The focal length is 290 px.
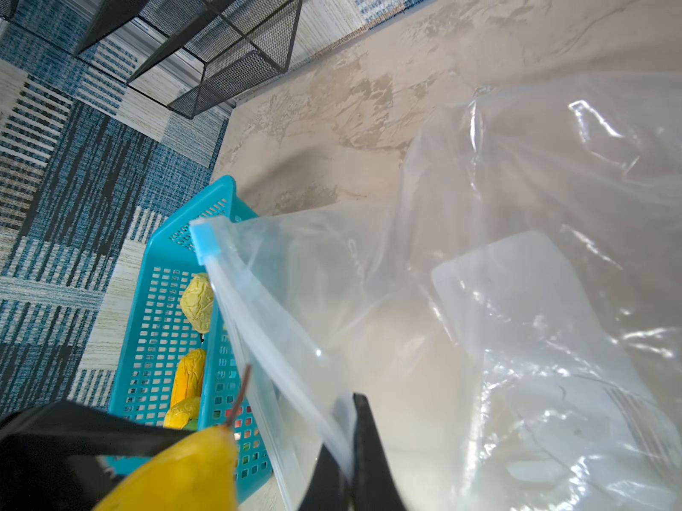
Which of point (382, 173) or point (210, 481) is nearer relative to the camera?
point (210, 481)

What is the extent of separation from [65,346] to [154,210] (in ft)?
0.958

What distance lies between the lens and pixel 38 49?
514 millimetres

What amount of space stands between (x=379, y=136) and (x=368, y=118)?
0.039 meters

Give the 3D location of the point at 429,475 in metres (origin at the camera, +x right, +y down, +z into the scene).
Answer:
(0.065, 0.150, 0.210)

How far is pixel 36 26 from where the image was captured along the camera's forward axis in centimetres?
51.1

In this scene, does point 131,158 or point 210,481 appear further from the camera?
point 131,158

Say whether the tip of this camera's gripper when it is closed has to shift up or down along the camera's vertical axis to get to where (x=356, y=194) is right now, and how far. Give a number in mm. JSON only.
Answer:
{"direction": "up", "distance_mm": 118}

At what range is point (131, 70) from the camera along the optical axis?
0.605 metres

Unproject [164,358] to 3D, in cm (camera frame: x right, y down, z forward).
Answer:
(-26.7, 14.6, 44.8)

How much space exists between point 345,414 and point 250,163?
546 mm

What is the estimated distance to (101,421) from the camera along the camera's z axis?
12.6 centimetres

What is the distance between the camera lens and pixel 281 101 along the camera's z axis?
0.538 m

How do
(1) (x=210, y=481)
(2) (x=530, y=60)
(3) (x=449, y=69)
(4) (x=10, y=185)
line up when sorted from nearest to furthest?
(1) (x=210, y=481) → (2) (x=530, y=60) → (3) (x=449, y=69) → (4) (x=10, y=185)

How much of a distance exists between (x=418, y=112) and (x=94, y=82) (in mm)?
637

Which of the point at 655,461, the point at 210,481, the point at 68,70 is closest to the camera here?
the point at 210,481

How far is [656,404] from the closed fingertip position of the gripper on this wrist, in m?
0.170

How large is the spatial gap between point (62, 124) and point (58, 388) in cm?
46.2

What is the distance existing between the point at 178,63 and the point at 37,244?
41.8 cm

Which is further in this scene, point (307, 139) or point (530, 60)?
point (307, 139)

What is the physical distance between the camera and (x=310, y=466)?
10.37 inches

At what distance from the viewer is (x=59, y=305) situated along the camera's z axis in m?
0.558

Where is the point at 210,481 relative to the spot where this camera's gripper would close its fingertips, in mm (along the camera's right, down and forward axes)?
(-49, 28, 13)

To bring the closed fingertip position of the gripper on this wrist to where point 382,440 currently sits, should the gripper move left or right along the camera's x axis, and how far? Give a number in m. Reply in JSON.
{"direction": "right", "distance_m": 0.032}

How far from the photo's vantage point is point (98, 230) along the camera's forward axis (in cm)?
58.9

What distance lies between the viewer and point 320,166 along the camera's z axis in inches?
16.13

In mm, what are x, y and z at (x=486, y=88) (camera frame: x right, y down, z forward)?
(140, -151, 272)
